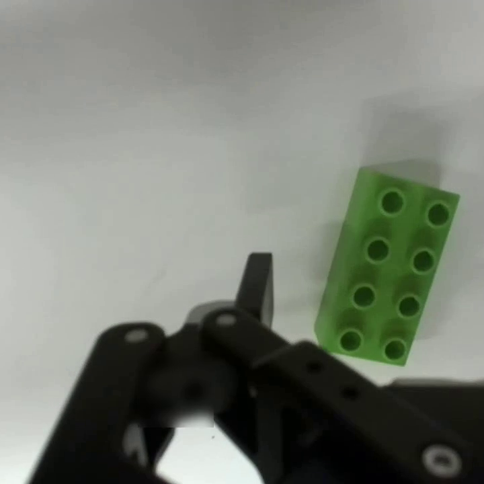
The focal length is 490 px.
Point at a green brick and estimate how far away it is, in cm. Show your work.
Position in the image: (384, 272)
Edges: (358, 357), (410, 179)
Size in the image = sqrt((410 - 358)^2 + (357 - 179)^2) = 185 px
Actual size ≈ 6.8 cm
Distance = focal length * actual size / size in the image = 490 * 6.8 / 185 = 18.0 cm
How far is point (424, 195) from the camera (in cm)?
17.5
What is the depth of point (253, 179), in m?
0.18
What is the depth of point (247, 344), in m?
0.10
